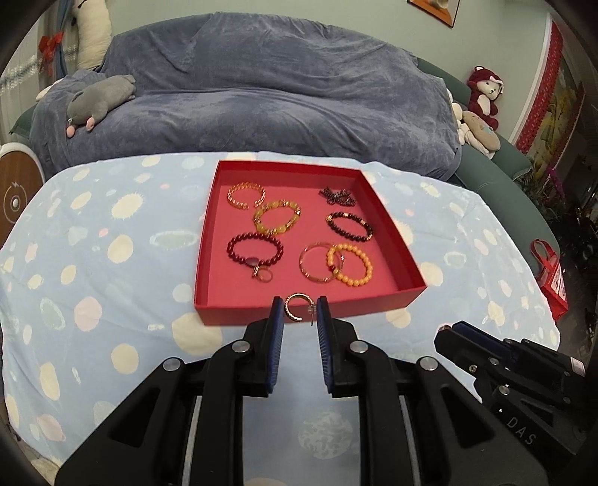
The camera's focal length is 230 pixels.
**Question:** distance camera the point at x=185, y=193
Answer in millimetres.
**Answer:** Close to 336 millimetres.

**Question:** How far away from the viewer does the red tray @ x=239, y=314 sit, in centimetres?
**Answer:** The red tray @ x=239, y=314 sits about 19.3 centimetres away.

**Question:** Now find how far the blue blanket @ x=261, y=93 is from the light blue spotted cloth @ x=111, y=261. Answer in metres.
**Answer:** Looks like 0.984 metres.

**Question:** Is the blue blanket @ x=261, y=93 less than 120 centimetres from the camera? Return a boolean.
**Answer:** True

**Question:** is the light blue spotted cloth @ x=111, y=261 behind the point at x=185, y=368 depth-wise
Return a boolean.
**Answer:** True

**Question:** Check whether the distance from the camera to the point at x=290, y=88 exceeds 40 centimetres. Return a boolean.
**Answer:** True

